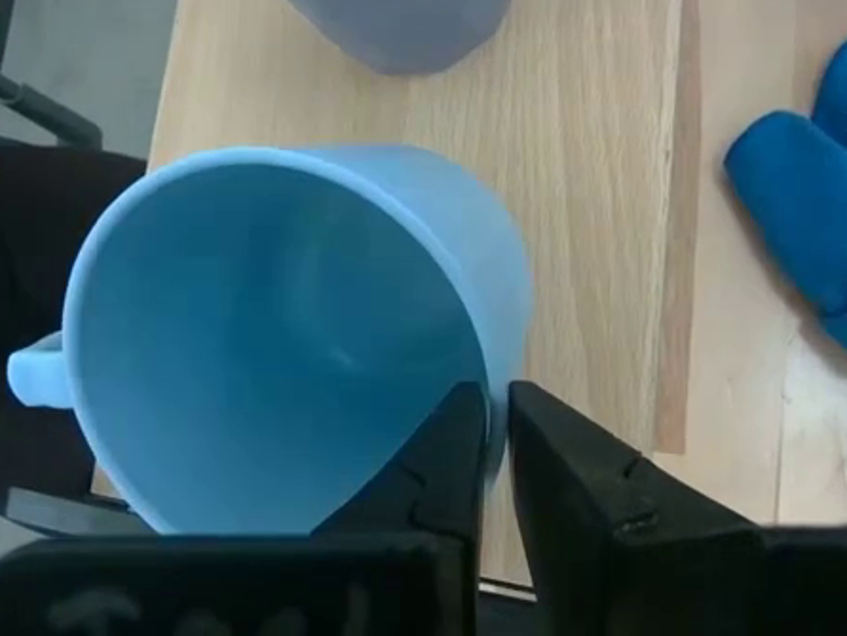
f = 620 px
With pixel x growing to the right, is the handle @ (37, 369)'s x-coordinate larger or smaller than the gripper's in the camera image? Format: JSON
Answer:
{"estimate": "smaller"}
Suppose the image were accidentally flipped horizontally. Would the handle @ (37, 369) then show up to the left or right of the bright light blue mug @ (302, 281)? Format: JSON
Answer:
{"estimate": "right"}
